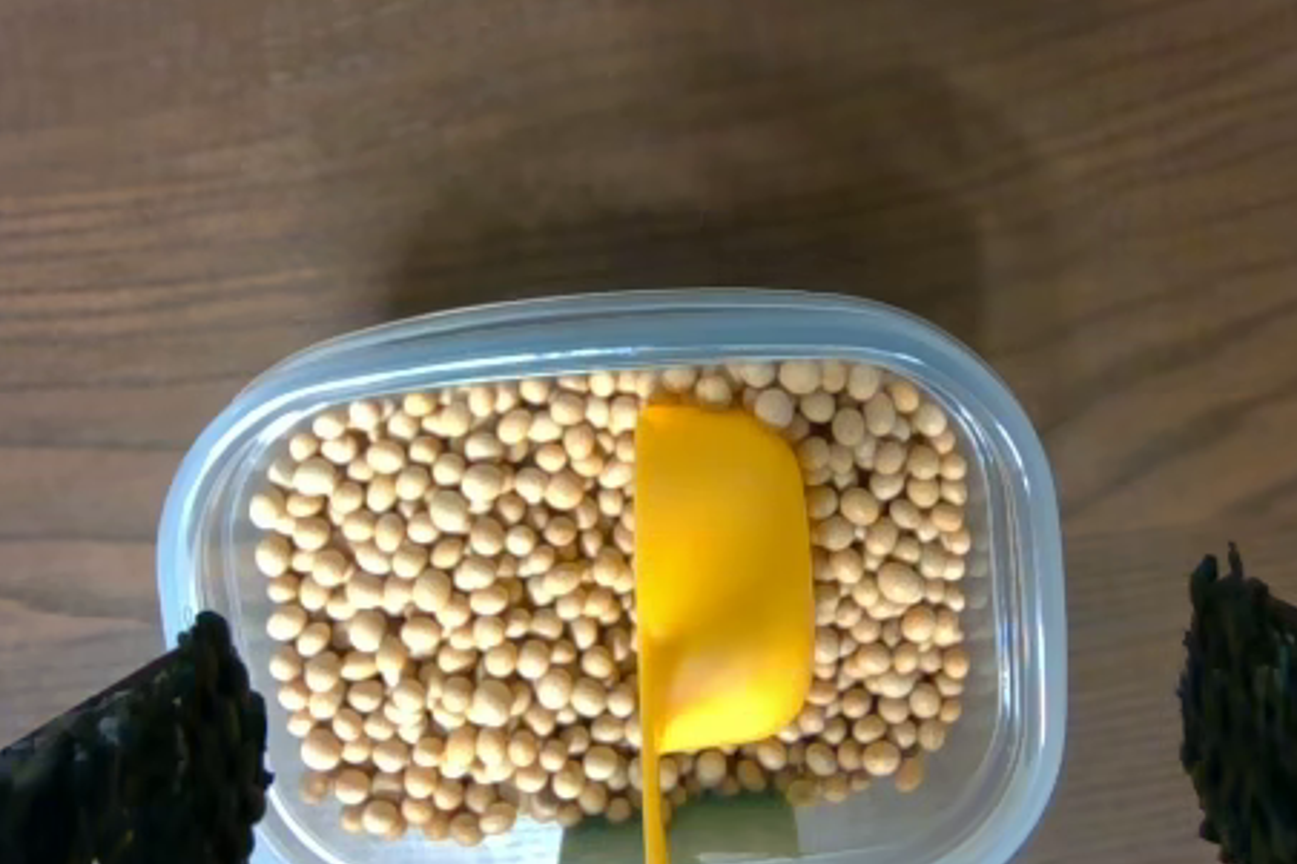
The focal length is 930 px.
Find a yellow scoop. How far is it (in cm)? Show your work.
Location: (721, 515)
Edge pixels: (640, 640), (809, 636)
Size in pixels = √((809 - 640)² + (640 - 636)²) = 169 px
Actual size ≈ 3.1 cm
Depth = focal length · actual size / size in pixels = 930 · 3.1 / 169 = 17.1 cm
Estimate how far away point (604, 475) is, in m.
0.179
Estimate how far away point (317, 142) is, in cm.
22.6
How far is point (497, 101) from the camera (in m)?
0.224
